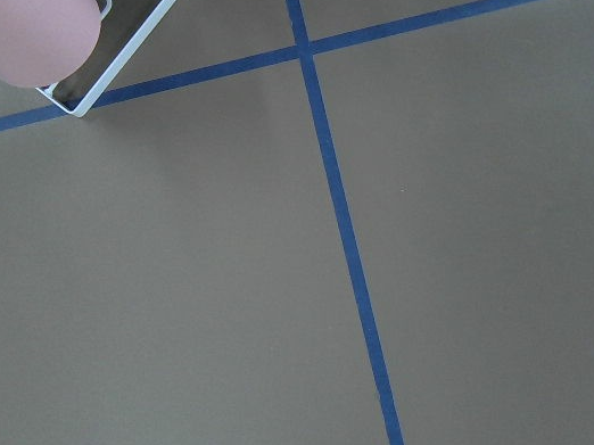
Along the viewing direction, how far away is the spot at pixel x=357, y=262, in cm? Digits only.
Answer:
38
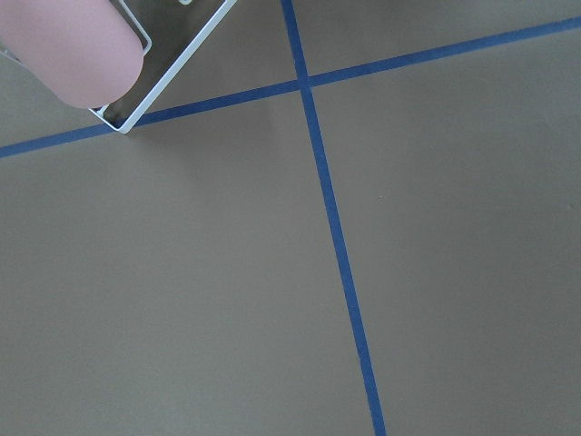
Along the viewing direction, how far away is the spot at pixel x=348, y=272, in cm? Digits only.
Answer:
38
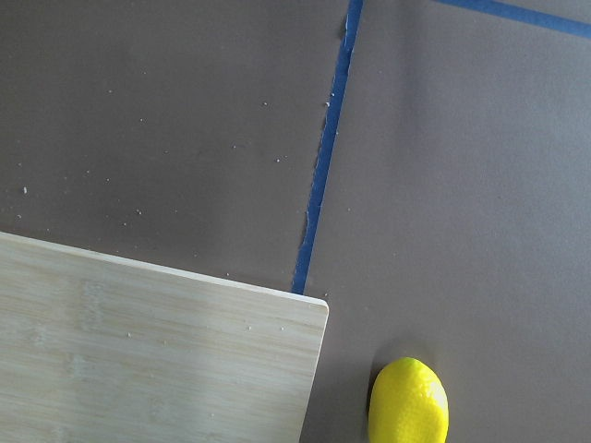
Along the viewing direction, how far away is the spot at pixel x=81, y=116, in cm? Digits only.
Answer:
31
